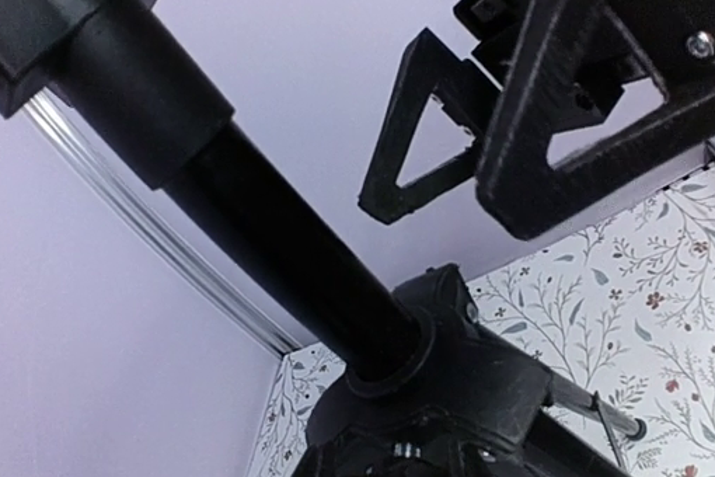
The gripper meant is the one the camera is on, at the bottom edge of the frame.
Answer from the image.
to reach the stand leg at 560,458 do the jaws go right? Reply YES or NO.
YES

